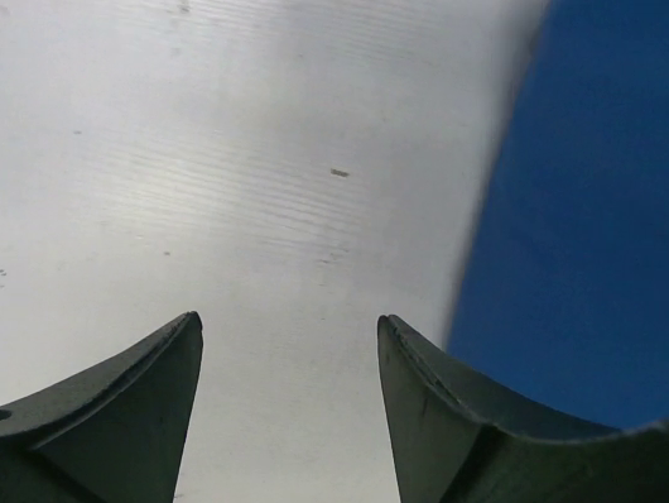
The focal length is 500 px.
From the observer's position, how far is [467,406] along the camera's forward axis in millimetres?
80

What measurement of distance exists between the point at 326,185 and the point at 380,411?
0.183 metres

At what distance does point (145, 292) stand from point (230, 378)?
0.292ft

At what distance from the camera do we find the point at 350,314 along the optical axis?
1.121 ft

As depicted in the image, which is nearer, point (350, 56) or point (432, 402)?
point (432, 402)

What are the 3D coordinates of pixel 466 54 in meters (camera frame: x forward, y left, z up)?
(0.277, -0.072, 0.107)

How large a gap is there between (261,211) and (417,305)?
0.123 meters

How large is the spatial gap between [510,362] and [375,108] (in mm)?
180

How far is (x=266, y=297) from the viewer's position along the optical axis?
33.4 centimetres

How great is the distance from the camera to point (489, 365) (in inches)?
12.84

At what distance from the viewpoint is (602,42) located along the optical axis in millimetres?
248

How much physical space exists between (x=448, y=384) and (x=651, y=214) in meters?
0.236

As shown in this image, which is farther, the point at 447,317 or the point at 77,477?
the point at 447,317

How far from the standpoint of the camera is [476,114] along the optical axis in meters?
0.291

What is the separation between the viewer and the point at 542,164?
27.3 cm

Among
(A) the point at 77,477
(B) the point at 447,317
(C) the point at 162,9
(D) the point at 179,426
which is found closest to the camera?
(A) the point at 77,477

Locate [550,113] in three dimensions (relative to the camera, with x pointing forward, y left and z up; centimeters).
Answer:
(26.3, -11.2, 7.1)

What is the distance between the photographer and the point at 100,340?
343mm

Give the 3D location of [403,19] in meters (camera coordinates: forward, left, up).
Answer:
(0.269, -0.036, 0.123)

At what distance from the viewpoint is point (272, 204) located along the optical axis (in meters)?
0.307

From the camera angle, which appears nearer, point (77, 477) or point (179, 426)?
point (77, 477)

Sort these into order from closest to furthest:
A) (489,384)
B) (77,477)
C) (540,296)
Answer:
1. (77,477)
2. (489,384)
3. (540,296)

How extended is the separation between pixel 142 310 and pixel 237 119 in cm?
14.8
